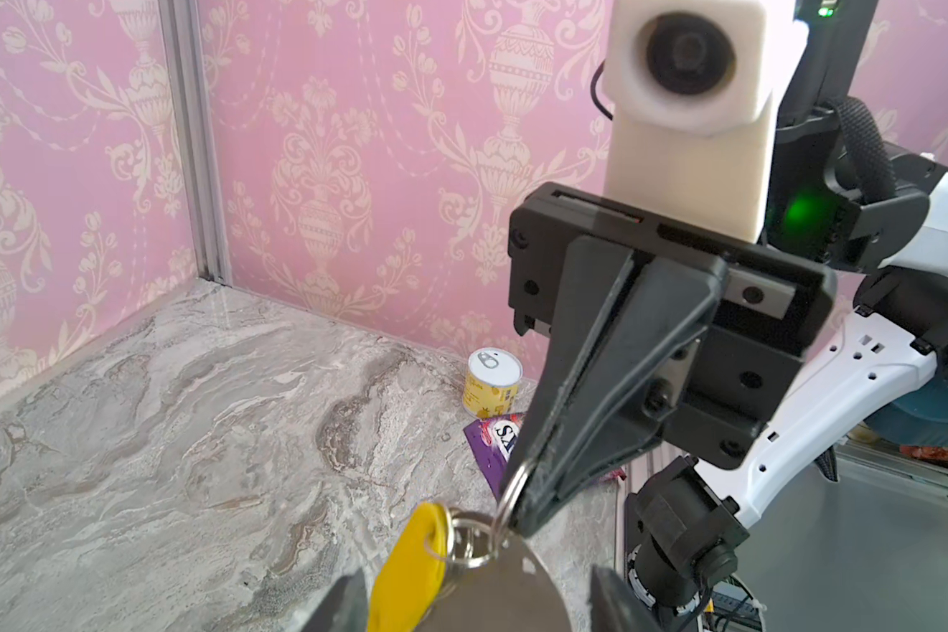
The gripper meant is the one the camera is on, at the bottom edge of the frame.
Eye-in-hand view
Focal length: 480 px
how far r the fingers from the yellow key tag at x=402, y=587
Answer in cm. Use a full sentence. Answer: The yellow key tag at x=402, y=587 is located 2.9 cm from the end effector's fingertips.
